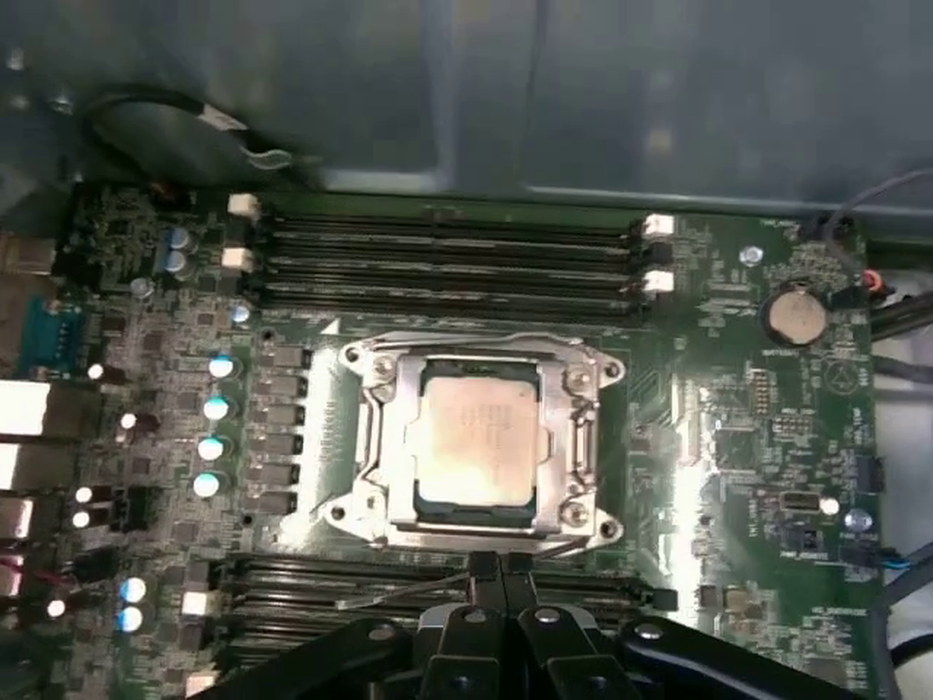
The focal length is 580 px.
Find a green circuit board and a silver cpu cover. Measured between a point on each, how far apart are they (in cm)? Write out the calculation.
Green circuit board: at (726, 423), depth ≈ 20.6 cm
Silver cpu cover: at (477, 436), depth ≈ 19.8 cm
Difference across the image ≈ 9.0 cm
Depth difference = 20.6 − 19.8 = 0.8 cm
Total distance = √(difference across the image² + depth difference²) = √(9.0² + 0.8²) = 9.0 cm
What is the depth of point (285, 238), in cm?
21.5
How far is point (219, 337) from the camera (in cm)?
21.3
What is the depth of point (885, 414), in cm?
22.1
